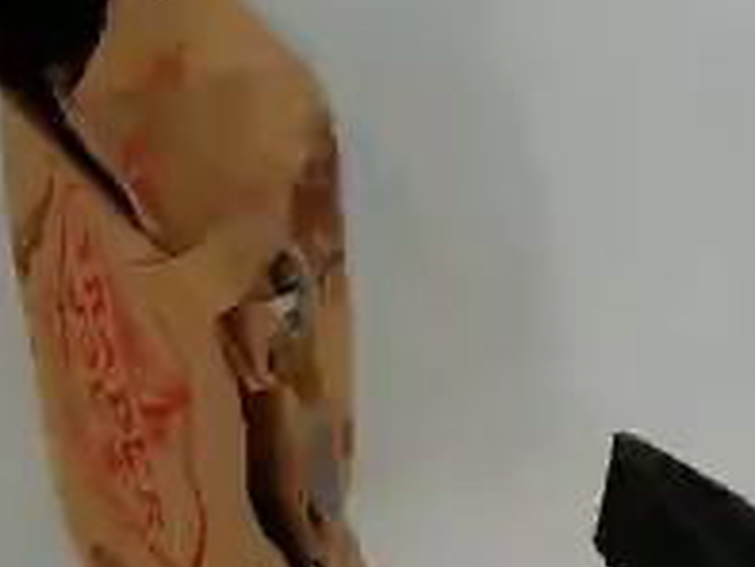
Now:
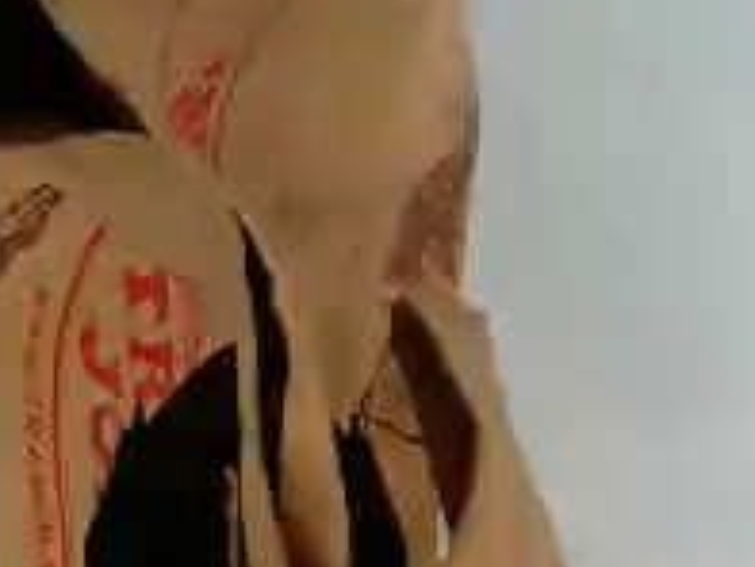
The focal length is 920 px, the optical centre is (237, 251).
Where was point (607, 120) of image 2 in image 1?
[472, 150]
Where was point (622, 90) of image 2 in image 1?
[482, 129]
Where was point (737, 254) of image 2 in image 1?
[568, 242]
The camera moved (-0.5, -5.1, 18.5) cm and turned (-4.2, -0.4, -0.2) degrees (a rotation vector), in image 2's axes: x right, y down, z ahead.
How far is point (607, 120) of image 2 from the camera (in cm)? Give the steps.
Match in image 1: (472, 150)
Lens distortion: small
Without the rotation = (472, 150) rotated by (4.2, 0.4, 0.2) degrees = (482, 82)
Disparity in x = 482 - 607 = -125 px
Pixels from centre = 482 - 237 = 245 px
Depth = (focal length * move right - pixels from centre * move ahead) / disparity = (920 * (-0.5) - 245 * 18.5) / (-125) = (-460 - 4532.5) / (-125) = -4992.5 / (-125) = 39.9 cm
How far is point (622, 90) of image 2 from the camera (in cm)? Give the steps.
Match in image 1: (482, 129)
Lens distortion: small
Without the rotation = (482, 129) rotated by (4.2, 0.4, 0.2) degrees = (493, 60)
Disparity in x = 493 - 622 = -129 px
Pixels from centre = 493 - 237 = 256 px
Depth = (focal length * move right - pixels from centre * move ahead) / disparity = (920 * (-0.5) - 256 * 18.5) / (-129) = (-460 - 4736) / (-129) = -5196 / (-129) = 40.3 cm
